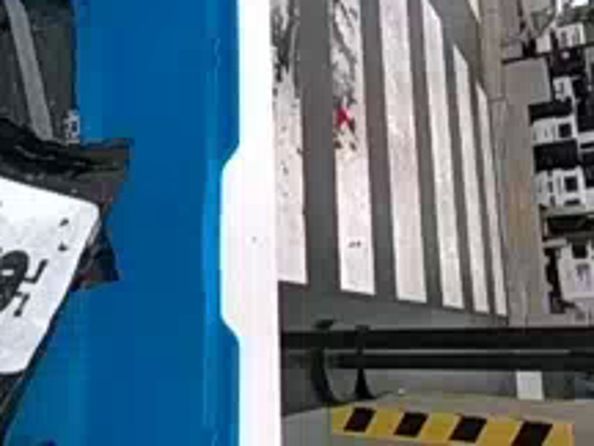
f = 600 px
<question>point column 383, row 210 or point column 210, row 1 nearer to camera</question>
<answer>point column 210, row 1</answer>
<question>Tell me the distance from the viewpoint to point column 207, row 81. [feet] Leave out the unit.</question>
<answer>1</answer>
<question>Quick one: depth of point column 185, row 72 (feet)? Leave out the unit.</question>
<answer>1</answer>
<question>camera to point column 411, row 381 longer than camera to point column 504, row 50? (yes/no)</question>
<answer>no</answer>
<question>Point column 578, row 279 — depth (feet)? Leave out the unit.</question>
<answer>28</answer>
